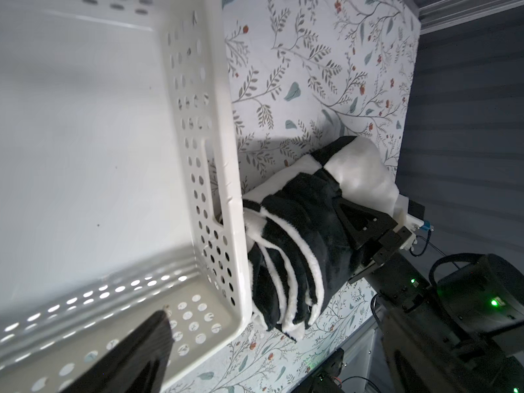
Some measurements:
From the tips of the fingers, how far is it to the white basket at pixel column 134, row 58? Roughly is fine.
roughly 21 centimetres

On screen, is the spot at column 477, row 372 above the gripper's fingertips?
no

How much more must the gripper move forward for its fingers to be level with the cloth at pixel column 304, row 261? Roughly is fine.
roughly 12 centimetres

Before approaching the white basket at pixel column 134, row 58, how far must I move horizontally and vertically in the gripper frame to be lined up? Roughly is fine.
11 centimetres left; 10 centimetres up

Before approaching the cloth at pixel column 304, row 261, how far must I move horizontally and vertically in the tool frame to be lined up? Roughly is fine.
3 centimetres right; 8 centimetres down

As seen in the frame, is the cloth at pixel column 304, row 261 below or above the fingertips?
above

